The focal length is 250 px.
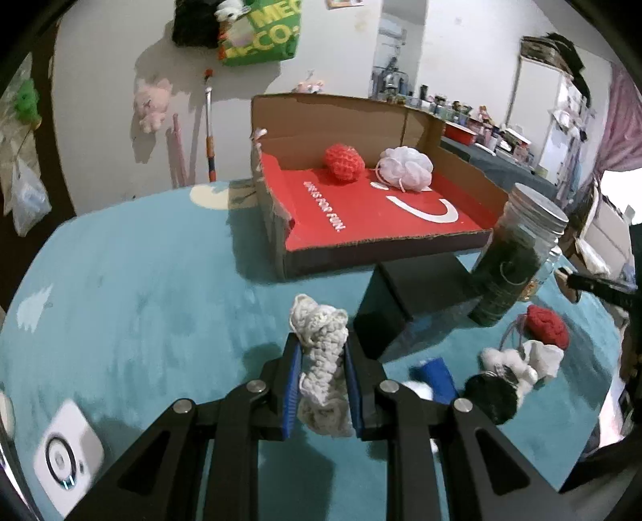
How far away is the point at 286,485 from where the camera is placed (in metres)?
0.099

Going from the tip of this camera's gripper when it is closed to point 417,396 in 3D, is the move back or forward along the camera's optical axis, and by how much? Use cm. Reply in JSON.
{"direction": "back", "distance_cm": 5.9}

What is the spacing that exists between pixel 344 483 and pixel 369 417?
7.9cm

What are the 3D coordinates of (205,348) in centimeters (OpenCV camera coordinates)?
(-8.2, 5.0, 15.6)

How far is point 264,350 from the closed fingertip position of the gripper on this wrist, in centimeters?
5.2

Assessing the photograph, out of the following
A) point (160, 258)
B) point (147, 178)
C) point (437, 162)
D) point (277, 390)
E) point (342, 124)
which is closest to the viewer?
point (277, 390)

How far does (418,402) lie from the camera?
6.9 cm

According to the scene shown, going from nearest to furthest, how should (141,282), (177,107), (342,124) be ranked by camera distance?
(141,282), (342,124), (177,107)

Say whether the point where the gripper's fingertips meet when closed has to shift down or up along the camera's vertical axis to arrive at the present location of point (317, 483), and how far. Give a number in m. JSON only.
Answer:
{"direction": "down", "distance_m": 0.080}

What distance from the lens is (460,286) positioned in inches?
5.26

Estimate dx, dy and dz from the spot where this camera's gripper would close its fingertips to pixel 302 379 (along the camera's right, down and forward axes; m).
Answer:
(-0.008, 0.011, -0.027)

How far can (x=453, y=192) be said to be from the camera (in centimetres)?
38.4

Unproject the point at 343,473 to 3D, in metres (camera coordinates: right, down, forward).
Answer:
(0.013, 0.111, 0.107)

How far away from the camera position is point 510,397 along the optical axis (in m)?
0.111

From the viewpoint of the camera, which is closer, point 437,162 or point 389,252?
point 389,252

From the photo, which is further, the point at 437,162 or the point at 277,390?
the point at 437,162

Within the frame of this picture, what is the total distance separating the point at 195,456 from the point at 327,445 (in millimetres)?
90

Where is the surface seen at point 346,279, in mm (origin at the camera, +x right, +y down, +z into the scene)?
(23, 1, 219)

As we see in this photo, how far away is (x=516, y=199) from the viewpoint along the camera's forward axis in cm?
13.4

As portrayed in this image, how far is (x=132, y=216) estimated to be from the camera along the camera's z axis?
27.2 cm

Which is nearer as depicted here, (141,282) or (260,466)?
(260,466)

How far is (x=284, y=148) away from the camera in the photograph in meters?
0.357

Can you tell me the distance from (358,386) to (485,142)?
1.576m

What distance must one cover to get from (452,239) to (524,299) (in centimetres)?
12.7

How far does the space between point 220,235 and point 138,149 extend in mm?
1144

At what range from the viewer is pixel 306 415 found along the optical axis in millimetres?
98

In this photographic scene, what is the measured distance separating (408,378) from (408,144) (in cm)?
43.5
